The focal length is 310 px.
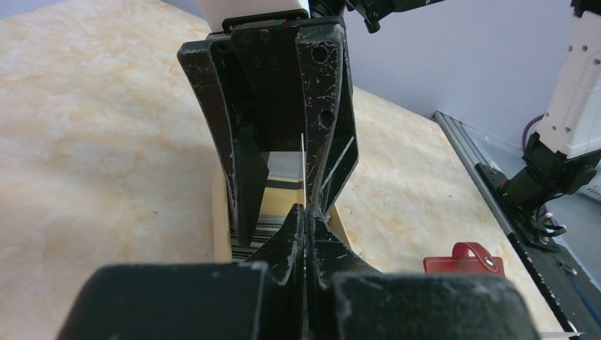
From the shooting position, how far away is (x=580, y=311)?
389mm

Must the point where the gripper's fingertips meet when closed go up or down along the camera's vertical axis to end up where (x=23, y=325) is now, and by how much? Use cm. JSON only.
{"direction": "down", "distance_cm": 6.4}

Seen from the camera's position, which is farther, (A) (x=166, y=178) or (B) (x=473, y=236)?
(B) (x=473, y=236)

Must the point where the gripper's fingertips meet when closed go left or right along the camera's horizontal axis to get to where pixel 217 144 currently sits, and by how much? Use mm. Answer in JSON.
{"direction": "left", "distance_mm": 53}

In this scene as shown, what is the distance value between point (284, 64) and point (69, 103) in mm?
245

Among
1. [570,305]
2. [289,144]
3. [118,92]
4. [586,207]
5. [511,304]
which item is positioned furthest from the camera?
[586,207]

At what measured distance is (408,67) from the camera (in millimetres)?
710

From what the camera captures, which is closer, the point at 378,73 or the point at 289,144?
the point at 289,144

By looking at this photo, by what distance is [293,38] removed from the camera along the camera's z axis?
0.511 ft

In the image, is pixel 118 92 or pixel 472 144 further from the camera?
pixel 472 144

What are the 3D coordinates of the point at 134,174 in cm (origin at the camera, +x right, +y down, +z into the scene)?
(-14.7, 0.4, 26.1)

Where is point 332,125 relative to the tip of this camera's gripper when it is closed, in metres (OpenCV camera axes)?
(0.015, -0.043, 0.014)

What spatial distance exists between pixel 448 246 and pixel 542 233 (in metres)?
0.22

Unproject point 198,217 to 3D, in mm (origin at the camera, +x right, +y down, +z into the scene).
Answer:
(-90, 40, 258)

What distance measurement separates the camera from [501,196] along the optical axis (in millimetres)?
528

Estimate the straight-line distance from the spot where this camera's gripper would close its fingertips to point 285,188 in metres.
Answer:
0.13

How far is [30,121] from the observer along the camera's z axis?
25.6 cm

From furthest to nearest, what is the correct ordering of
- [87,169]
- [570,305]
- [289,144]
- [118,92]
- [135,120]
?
[570,305] > [118,92] > [135,120] > [87,169] > [289,144]

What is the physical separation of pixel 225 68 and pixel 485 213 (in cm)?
47.2

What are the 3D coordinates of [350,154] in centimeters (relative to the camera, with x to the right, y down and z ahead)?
(3.1, -1.1, 21.0)

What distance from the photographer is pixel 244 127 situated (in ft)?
0.63

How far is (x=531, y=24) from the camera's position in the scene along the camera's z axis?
2.114 ft

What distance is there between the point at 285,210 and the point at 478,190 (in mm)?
441

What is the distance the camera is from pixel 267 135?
21.6 cm

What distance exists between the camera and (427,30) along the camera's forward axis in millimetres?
658

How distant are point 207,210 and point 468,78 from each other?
27.69 inches

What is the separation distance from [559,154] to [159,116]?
0.54m
